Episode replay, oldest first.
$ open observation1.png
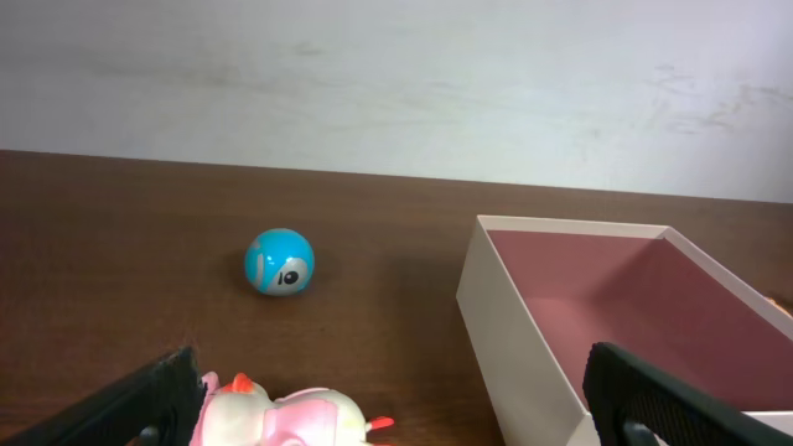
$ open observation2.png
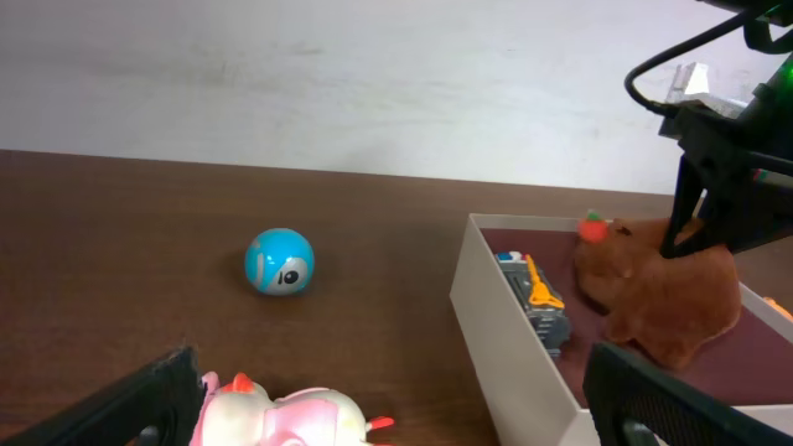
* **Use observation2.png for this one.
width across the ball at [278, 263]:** 6 cm
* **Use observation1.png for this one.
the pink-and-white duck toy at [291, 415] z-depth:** 21 cm
